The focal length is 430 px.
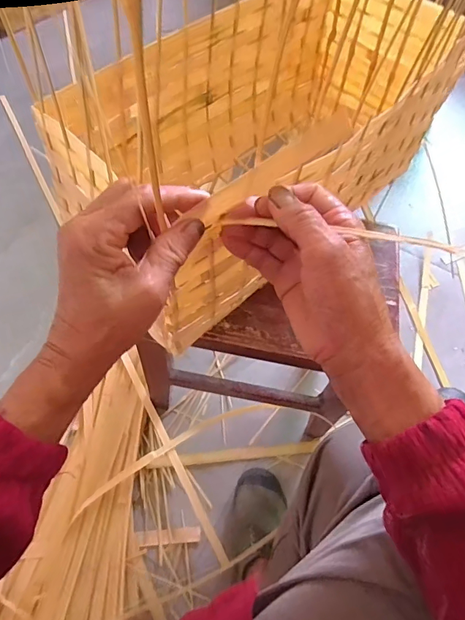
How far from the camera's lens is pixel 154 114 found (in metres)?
0.466

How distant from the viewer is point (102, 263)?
0.840 ft

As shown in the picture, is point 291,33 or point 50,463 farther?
point 291,33

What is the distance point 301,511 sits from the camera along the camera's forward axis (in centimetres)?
43.1

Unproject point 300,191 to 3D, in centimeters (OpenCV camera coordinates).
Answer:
(4.8, -8.5, 30.4)

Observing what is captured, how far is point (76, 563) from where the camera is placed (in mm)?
687

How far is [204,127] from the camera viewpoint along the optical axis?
0.536 meters

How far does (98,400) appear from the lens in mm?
788

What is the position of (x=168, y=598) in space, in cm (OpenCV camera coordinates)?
(-10.0, 44.9, 68.3)

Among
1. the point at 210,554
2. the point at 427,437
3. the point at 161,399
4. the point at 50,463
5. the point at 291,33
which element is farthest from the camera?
the point at 161,399

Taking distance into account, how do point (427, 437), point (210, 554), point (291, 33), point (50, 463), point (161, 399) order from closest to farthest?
point (427, 437), point (50, 463), point (291, 33), point (210, 554), point (161, 399)

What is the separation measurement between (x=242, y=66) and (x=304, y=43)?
0.102 m

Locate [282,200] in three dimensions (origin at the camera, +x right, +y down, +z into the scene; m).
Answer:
(0.033, -0.074, 0.287)

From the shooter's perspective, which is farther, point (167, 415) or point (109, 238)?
point (167, 415)

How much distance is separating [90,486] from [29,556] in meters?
0.133

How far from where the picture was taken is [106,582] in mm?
683

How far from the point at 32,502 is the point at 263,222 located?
0.749ft

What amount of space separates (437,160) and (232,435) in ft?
3.061

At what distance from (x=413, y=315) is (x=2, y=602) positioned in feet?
2.924

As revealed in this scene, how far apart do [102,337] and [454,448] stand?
20.9 centimetres

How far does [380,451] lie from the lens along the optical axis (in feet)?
0.823

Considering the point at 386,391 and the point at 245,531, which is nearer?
the point at 386,391

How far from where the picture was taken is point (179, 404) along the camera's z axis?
80.9 cm
